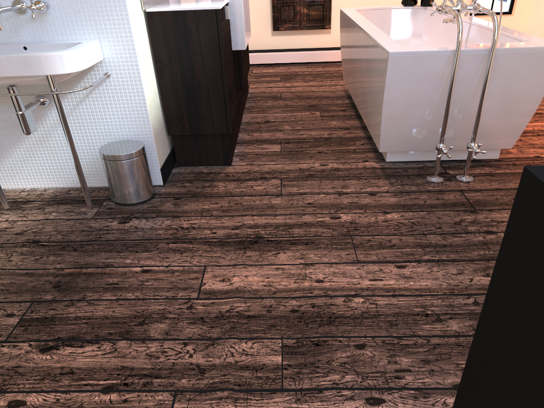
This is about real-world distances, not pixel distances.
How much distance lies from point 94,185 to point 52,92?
28.0 inches

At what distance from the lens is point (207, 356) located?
1.47 meters

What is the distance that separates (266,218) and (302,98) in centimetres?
214

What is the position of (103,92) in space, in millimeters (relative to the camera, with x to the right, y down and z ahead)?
(-822, -637, 2295)

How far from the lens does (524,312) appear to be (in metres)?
0.71

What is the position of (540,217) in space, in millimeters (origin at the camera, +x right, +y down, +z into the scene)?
(374, -8, 655)

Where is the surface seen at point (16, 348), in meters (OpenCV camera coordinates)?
(-0.83, 0.41, 1.52)

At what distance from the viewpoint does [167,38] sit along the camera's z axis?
7.85 feet

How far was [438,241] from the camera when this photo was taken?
1978 mm

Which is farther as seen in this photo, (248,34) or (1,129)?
(248,34)

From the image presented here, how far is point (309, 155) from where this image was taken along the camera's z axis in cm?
288

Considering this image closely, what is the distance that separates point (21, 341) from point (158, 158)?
1217mm

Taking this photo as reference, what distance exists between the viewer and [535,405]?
27.2 inches

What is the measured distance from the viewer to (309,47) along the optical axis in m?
5.46

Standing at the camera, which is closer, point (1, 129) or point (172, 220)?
point (172, 220)

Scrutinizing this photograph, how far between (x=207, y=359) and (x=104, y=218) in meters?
1.10

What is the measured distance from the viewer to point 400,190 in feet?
7.91

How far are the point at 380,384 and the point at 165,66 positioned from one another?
6.26 ft

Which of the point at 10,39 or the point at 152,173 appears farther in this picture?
the point at 152,173

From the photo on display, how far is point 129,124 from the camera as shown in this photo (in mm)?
2382

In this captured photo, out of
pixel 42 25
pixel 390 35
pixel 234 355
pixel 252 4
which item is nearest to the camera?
pixel 234 355

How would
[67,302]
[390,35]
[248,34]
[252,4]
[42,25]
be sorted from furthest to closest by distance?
[252,4]
[390,35]
[248,34]
[42,25]
[67,302]

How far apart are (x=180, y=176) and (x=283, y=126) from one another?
1.04 meters
